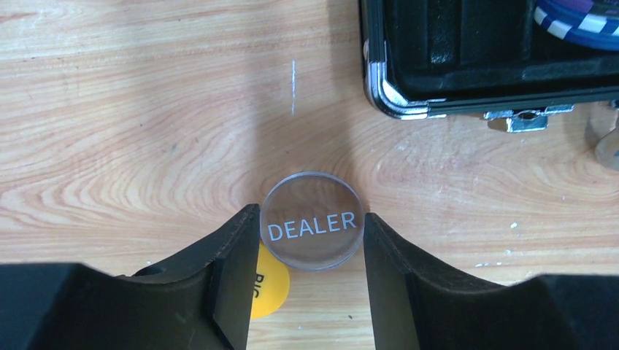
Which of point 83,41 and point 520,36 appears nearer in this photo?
point 520,36

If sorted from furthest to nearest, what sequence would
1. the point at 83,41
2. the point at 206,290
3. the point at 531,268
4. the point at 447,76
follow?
the point at 531,268, the point at 83,41, the point at 447,76, the point at 206,290

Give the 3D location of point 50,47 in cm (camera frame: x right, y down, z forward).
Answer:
(-11.5, -5.7, 13.6)

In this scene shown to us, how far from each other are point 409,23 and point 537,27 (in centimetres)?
4.1

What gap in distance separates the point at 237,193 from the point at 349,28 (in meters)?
0.089

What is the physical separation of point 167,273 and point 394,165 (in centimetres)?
10.5

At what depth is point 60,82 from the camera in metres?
0.140

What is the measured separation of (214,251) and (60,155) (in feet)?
0.381

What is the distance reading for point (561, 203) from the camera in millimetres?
147

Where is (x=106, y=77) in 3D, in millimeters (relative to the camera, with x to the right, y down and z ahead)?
(-93, -45, 139)

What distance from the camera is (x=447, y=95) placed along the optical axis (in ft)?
0.336

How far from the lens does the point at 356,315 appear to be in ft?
0.561

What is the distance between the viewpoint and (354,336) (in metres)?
0.175

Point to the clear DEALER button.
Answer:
(312, 221)

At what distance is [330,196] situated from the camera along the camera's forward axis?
14.9cm

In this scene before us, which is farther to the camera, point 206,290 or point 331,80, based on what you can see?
point 331,80

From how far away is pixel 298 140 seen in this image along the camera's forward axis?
14.3cm

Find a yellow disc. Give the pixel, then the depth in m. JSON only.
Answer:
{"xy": [271, 292], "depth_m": 0.162}

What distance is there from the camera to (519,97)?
10.1 centimetres
